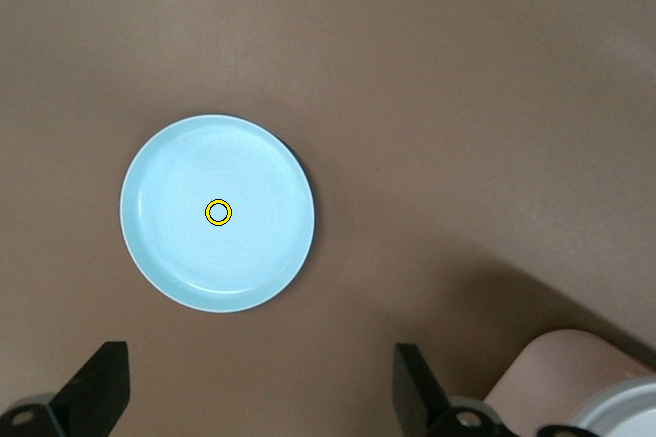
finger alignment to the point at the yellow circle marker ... Left: 2 inches, up: 1 inch
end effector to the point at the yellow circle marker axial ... 11 inches
